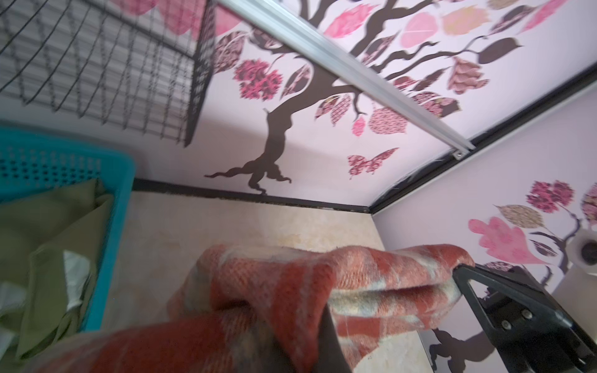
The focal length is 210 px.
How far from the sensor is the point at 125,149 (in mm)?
416

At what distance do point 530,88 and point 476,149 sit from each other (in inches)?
7.79

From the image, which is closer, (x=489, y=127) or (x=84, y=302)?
(x=84, y=302)

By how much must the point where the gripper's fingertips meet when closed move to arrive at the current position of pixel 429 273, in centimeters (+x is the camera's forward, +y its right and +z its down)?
(8.3, 11.1, 2.4)

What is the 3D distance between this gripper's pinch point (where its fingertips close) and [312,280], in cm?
2.9

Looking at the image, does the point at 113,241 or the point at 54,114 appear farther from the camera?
the point at 54,114

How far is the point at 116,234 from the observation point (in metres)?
0.296

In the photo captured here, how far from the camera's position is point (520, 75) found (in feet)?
1.609

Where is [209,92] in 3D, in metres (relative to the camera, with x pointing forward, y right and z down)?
(0.369, -0.160, -0.145)

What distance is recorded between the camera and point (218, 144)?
0.464 meters

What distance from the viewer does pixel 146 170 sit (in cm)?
46.8

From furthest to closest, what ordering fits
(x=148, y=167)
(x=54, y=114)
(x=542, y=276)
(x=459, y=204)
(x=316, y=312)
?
1. (x=459, y=204)
2. (x=542, y=276)
3. (x=148, y=167)
4. (x=54, y=114)
5. (x=316, y=312)

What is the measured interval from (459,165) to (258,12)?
2.556ft

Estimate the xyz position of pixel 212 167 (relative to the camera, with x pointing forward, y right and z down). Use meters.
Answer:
(0.516, -0.216, -0.029)

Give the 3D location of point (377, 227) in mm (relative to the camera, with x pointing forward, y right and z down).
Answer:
(942, 350, 203)

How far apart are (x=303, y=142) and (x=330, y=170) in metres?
0.163

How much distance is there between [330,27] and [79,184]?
0.468m

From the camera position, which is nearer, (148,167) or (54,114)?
(54,114)

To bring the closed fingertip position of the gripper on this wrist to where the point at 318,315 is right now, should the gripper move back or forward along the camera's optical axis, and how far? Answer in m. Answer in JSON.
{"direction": "back", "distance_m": 0.027}

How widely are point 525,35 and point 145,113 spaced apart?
2.394ft

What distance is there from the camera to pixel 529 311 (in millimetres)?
203

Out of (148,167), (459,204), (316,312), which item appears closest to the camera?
(316,312)

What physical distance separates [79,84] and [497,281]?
58.7 cm

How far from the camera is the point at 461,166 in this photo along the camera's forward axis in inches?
28.85

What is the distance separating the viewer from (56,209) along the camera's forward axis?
305 mm

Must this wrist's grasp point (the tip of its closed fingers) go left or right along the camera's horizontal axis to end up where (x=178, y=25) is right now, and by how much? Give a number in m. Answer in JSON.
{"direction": "left", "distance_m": 0.165}

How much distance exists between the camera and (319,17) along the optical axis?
29.8 cm
